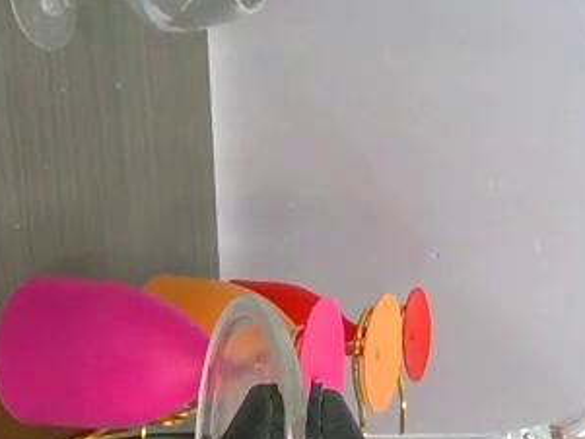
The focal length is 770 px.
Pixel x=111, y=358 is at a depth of 37 cm.
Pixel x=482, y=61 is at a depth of 74 cm.
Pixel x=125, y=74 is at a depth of 70 cm.
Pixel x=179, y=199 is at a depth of 77 cm.
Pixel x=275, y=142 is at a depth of 83 cm.
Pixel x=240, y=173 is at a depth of 85 cm.
